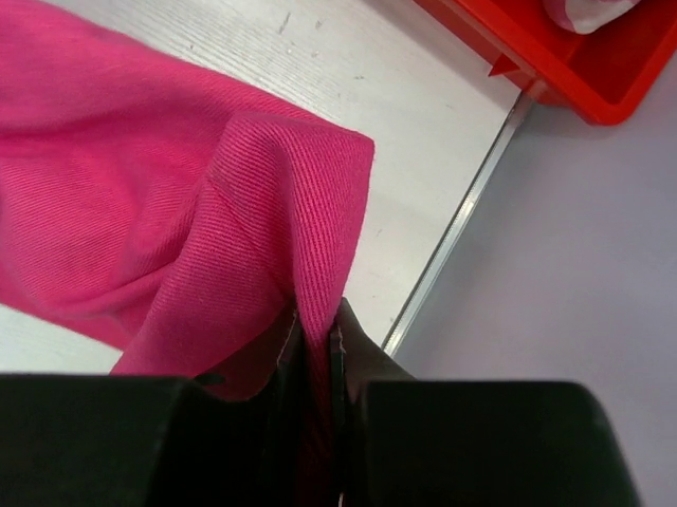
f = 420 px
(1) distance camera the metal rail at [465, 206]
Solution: 36.2 centimetres
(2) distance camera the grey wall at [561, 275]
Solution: 28.5 centimetres
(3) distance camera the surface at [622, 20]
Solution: 29.8 centimetres
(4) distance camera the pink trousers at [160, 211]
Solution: 19.1 centimetres
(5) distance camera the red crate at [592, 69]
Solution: 30.3 centimetres
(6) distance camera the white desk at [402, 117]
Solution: 32.1 centimetres
